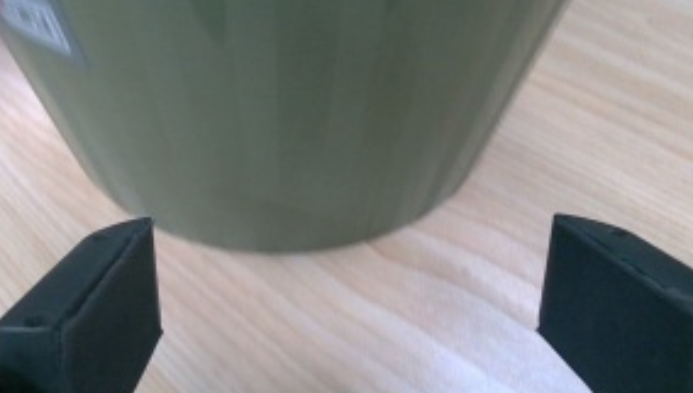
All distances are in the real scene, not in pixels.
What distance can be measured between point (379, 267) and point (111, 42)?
97 mm

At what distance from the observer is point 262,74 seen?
10.3 centimetres

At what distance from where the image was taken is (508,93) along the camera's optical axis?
0.483 ft

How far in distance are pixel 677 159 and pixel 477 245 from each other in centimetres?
8.8

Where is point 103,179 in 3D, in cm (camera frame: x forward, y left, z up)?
(15.4, 7.3, 0.5)

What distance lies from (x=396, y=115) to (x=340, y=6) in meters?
0.035

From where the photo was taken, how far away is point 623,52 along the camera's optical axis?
23.9cm

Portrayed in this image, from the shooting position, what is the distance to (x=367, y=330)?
0.483ft

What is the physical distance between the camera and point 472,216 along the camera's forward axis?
176 millimetres

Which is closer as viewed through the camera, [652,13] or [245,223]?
[245,223]

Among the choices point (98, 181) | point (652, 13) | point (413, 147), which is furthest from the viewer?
point (652, 13)

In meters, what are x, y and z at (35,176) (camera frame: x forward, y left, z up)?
(0.168, 0.104, 0.007)

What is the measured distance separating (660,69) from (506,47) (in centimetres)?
14.8

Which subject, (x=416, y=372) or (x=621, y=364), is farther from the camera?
(x=416, y=372)

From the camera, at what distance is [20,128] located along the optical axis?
18.1 centimetres

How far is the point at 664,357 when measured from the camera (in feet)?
0.226

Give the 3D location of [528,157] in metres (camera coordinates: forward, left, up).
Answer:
(0.194, -0.064, 0.014)

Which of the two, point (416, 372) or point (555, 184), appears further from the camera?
point (555, 184)

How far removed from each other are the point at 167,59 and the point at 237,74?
0.046 ft

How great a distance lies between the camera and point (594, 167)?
0.637 ft

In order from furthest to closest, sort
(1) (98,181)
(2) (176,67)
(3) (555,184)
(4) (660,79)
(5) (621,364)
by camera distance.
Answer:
(4) (660,79), (3) (555,184), (1) (98,181), (2) (176,67), (5) (621,364)

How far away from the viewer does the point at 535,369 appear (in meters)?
0.145
